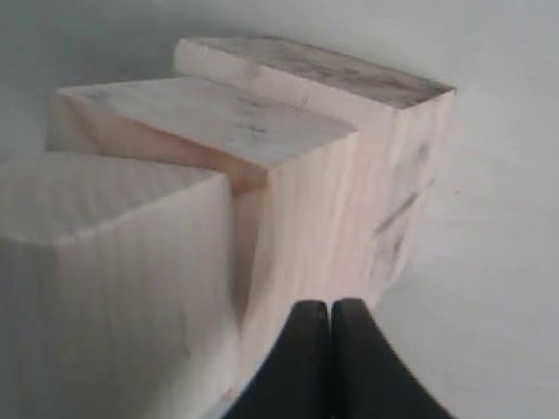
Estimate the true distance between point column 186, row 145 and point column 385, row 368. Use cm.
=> 7.1 centimetres
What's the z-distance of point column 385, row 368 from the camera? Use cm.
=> 9.1 centimetres
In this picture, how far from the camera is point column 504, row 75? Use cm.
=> 23.5 centimetres
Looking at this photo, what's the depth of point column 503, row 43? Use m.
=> 0.232 metres
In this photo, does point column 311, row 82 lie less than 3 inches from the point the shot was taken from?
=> no
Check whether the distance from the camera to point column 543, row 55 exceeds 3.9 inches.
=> yes
